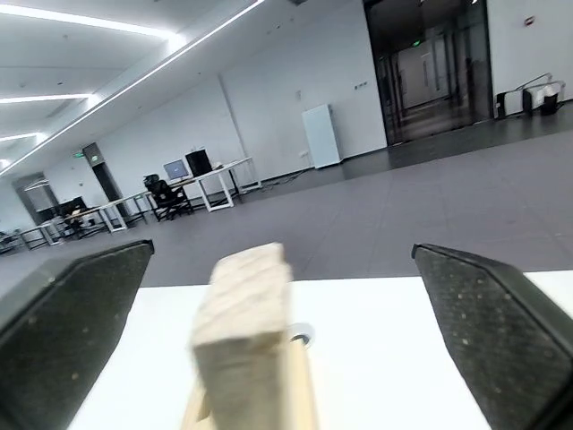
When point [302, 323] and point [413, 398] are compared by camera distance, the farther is point [302, 323].
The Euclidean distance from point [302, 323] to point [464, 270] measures thirty-four centimetres.
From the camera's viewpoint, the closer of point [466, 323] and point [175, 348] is point [466, 323].
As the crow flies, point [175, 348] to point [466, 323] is forty-six centimetres.
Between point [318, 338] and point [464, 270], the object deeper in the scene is point [318, 338].
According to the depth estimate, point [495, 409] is six centimetres from the camera.
